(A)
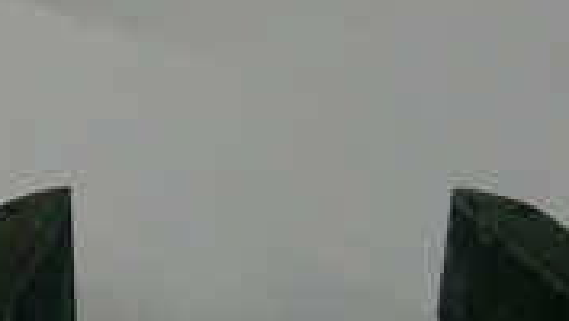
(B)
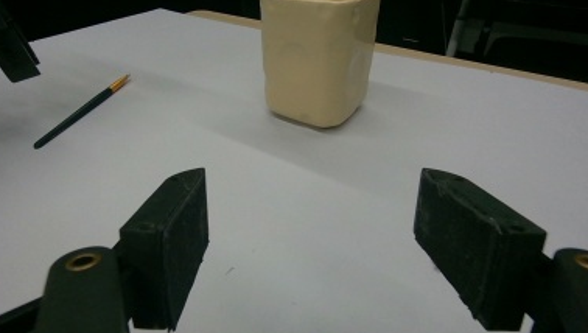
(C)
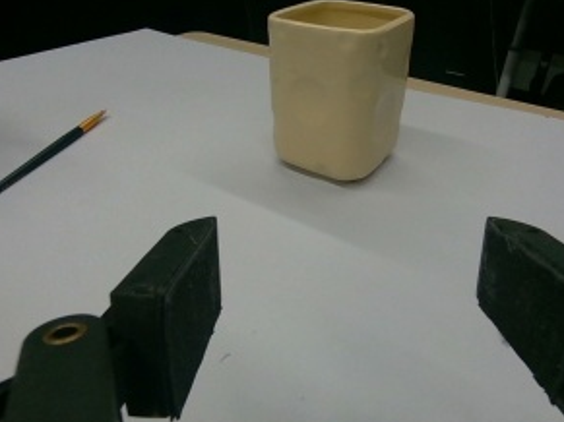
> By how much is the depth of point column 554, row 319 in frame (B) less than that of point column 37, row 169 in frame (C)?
28.3 centimeters.
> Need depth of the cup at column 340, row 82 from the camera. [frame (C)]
26.6 centimeters.
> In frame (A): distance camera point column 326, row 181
18.4 centimeters.
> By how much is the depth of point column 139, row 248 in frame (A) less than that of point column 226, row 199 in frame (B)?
8.0 centimeters.
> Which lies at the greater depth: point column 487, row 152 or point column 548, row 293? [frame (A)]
Point column 487, row 152.
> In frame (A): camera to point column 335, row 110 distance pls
20.3 centimeters.
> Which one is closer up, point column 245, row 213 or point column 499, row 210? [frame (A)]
Point column 499, row 210.
